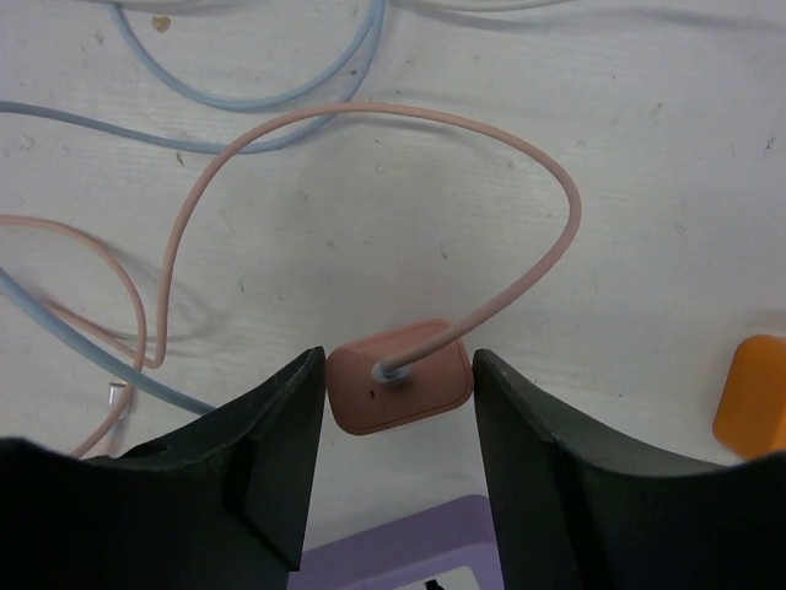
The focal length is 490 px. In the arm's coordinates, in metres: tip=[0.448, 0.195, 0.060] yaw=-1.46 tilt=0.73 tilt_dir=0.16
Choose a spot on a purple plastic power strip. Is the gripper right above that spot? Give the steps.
Purple plastic power strip: at (448, 537)
Going straight down, the gripper lands at: (398, 360)
Error right in the image ≈ 0.018 m
Error up in the image ≈ -0.080 m
Image right, in the arm's axes = (cos(yaw), sin(yaw)) = (cos(-1.46), sin(-1.46)) = (0.111, -0.994)
Image up, in the arm's axes = (-sin(yaw), cos(yaw)) = (0.994, 0.111)
Move = error right × image right + error up × image up = 0.018 × (0.111, -0.994) + (-0.080) × (0.994, 0.111) = (-0.078, -0.027) m
Target = tip + move = (0.448, 0.195) + (-0.078, -0.027) = (0.370, 0.168) m
Distance to move = √((-0.078)² + (-0.027)²) = 0.083 m
Lined up (within 0.02 m)? 0.083 ≥ 0.02, so no
